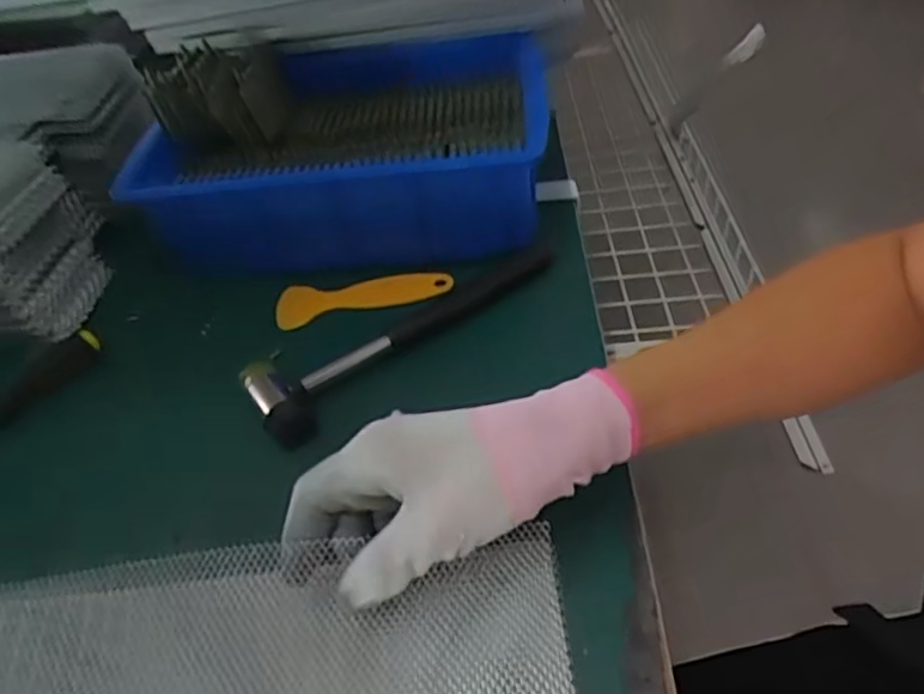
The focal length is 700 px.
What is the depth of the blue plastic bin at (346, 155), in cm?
56.6
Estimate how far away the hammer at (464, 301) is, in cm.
46.3
